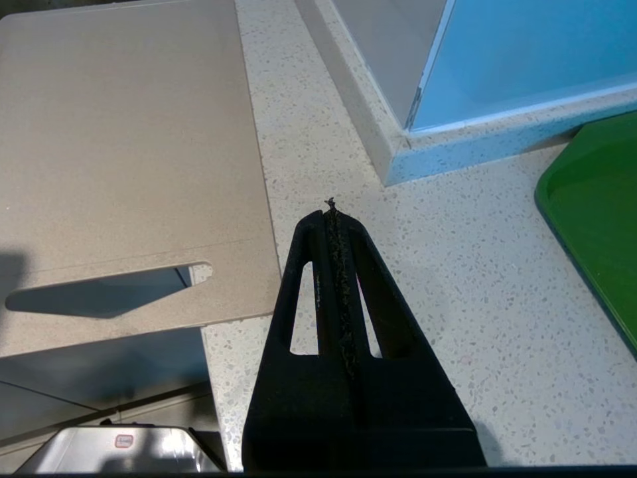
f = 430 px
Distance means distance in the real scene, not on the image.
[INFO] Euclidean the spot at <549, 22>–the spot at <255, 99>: 9.2 inches
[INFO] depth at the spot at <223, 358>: 11.1 inches
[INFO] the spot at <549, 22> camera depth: 11.2 inches
